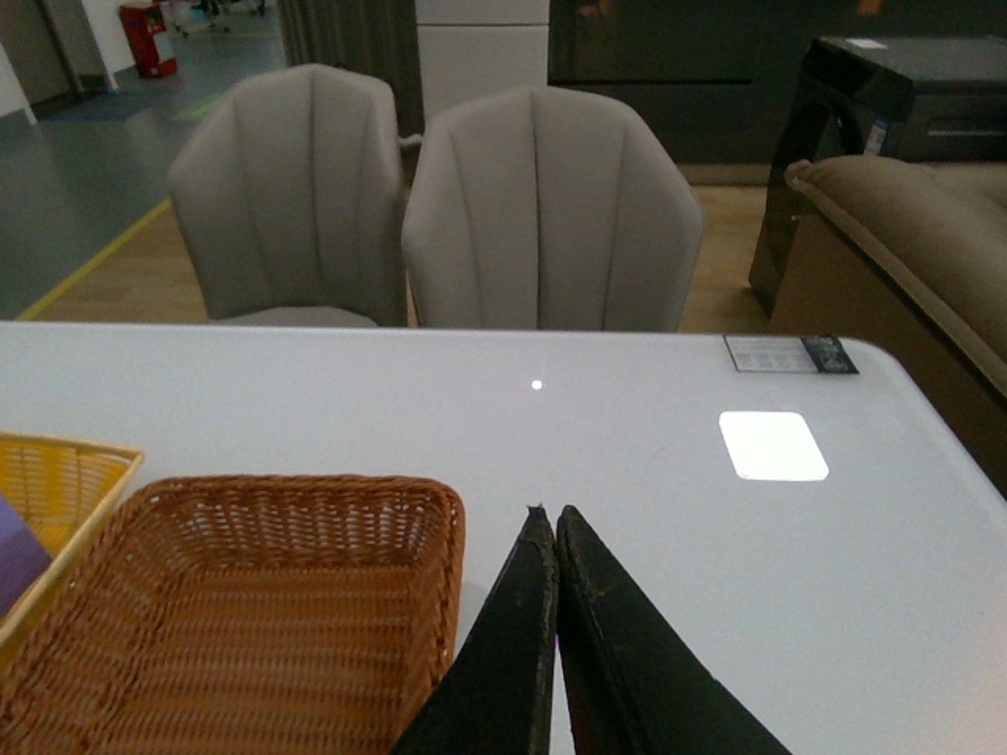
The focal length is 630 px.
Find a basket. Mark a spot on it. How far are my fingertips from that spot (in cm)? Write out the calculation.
Where the fingertips would meet: pixel (552, 525), depth ≈ 10.0 cm
Basket: pixel (243, 614), depth ≈ 43.3 cm
Ahead = object depth − fingertip depth = 43.3 − 10.0 = 33.3 cm
Right of the fingertips ≈ -18.9 cm
Down from the fingertips ≈ 13.7 cm
Straight-line distance = √(ahead² + right² + down²) = √(33.3² + (-18.9)² + 13.7²) = 40.7 cm
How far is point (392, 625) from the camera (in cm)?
42.6
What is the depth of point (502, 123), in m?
0.93
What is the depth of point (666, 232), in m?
0.92
